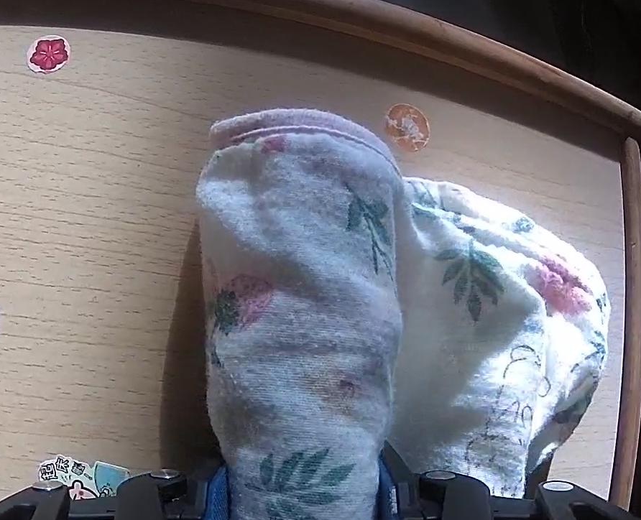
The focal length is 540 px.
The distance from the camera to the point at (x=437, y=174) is 210 millimetres.
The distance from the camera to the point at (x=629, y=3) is 962 millimetres.
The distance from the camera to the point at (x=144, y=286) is 167 millimetres.
